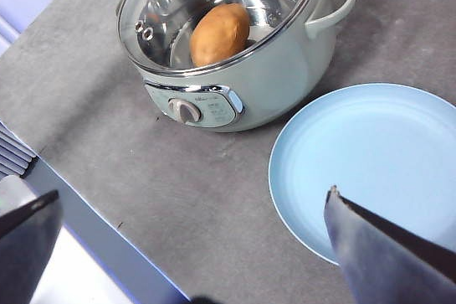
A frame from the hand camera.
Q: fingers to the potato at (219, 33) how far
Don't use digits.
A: Thirty-four centimetres
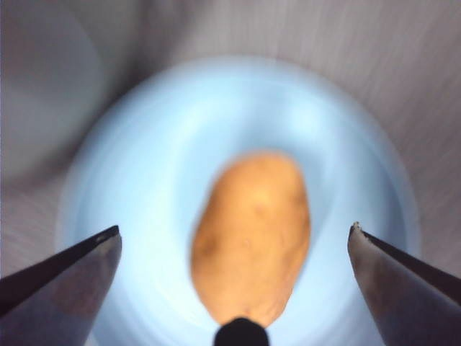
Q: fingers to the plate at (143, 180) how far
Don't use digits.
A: Eleven centimetres
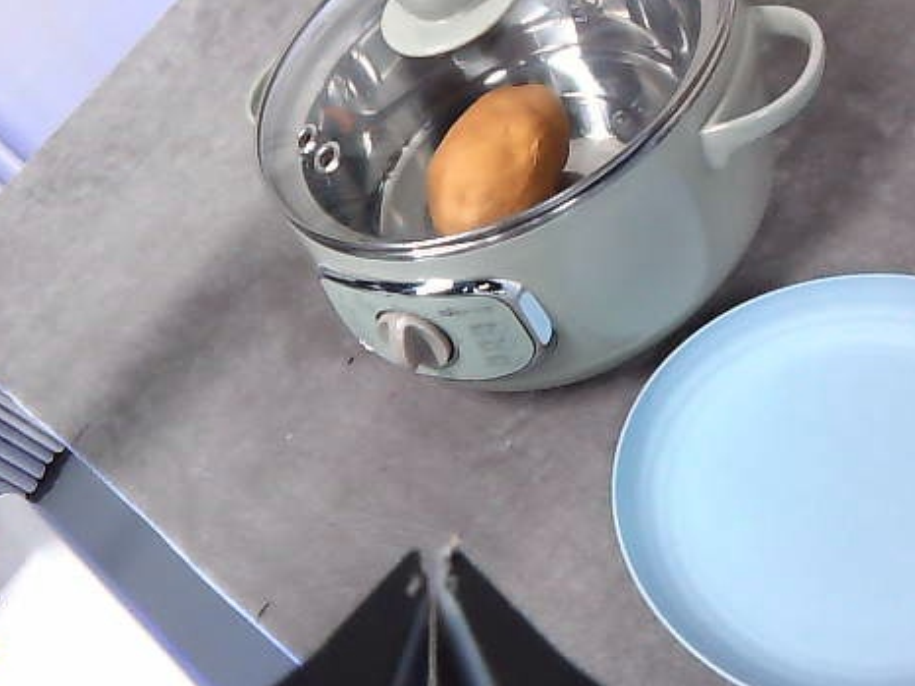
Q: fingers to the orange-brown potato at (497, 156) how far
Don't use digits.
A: Thirty-four centimetres
